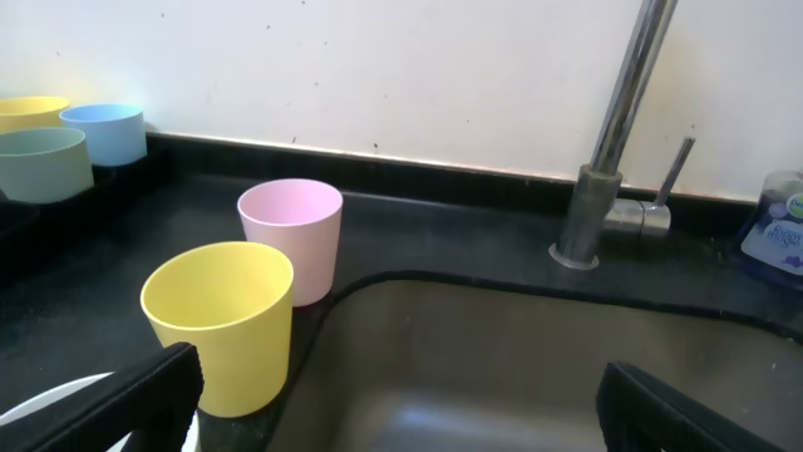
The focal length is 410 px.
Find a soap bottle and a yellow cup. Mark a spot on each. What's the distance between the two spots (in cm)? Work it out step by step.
Soap bottle: pixel (768, 245), depth ≈ 39.9 cm
Yellow cup: pixel (218, 290), depth ≈ 25.6 cm
Offset across the image ≈ 47.4 cm
Depth offset = 39.9 - 25.6 = 14.3 cm
Distance = sqrt(offset across the image^2 + depth offset^2) = sqrt(47.4^2 + 14.3^2) = 49.5 cm
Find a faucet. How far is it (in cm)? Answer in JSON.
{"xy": [600, 212], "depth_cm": 37.1}
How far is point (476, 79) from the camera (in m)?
0.43
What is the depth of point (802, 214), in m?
0.37
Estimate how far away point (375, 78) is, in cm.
44.4
